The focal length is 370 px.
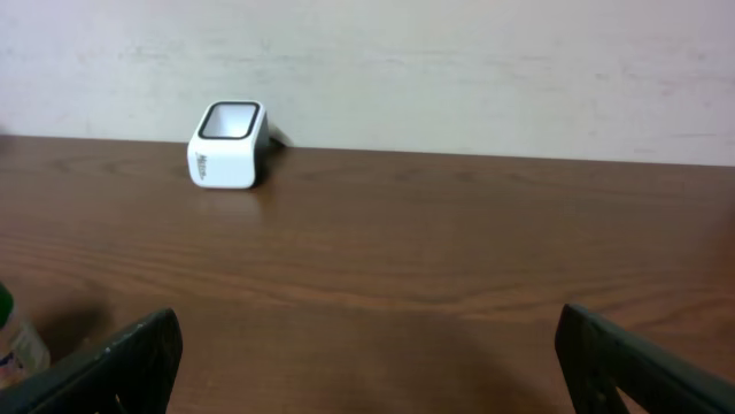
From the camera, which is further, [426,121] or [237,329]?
[426,121]

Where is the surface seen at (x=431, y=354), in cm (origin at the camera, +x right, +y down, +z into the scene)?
(5.1, 11.2, 28.1)

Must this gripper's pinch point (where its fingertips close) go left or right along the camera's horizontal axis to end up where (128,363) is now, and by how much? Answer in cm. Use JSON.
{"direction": "left", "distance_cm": 4.6}

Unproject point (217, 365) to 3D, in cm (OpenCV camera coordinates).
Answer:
(-10.7, 11.7, 27.3)

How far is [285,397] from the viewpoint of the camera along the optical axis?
0.825 ft

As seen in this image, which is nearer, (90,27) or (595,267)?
(595,267)

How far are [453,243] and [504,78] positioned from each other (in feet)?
0.916

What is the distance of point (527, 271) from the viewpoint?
35.9 cm

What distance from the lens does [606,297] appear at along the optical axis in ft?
1.079

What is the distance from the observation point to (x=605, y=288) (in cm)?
33.9

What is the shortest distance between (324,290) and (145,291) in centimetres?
16.3

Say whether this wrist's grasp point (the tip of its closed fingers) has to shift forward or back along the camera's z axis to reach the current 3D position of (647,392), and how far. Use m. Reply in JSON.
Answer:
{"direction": "back", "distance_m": 0.029}

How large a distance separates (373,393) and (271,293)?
5.14 inches

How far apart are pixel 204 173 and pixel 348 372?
33.3 centimetres

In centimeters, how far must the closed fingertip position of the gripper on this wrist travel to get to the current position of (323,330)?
21.7

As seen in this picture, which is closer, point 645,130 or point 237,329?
point 237,329

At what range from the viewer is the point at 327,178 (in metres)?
0.522

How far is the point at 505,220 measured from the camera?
43.5cm

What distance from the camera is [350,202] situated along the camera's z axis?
1.535 feet

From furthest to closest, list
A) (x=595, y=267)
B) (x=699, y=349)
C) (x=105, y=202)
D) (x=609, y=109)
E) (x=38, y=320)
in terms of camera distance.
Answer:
1. (x=609, y=109)
2. (x=105, y=202)
3. (x=595, y=267)
4. (x=38, y=320)
5. (x=699, y=349)

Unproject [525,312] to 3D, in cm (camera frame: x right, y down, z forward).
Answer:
(13.8, 9.0, 31.6)

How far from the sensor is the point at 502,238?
0.404 metres

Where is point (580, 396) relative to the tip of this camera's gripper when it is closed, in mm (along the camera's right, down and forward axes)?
(51, 9, -9)

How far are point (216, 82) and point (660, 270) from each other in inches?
24.37

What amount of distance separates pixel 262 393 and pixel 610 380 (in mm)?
233

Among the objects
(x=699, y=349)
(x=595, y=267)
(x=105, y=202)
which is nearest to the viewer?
(x=699, y=349)

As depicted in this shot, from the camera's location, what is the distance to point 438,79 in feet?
1.777
